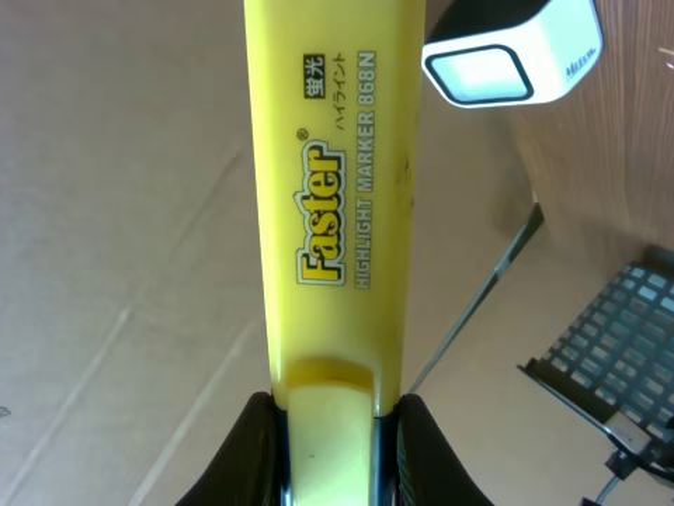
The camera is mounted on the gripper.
**How far back from the lens is the spot at (x=464, y=405)?**
106.6 cm

**Would you say the spot at (x=622, y=427) or the spot at (x=42, y=139) is farther from the camera?**
the spot at (x=622, y=427)

**depth of the spot at (x=482, y=308)**
113.0 cm

**With the spot at (x=202, y=481) as zero, what's the depth of the spot at (x=364, y=433)?**
2.1 cm

**How much distance separates the camera from the spot at (x=164, y=458)?**
51.8 cm

**What's the as-the-crow-flies distance from the spot at (x=464, y=405) to the spot at (x=42, y=139)?**
101.2 cm

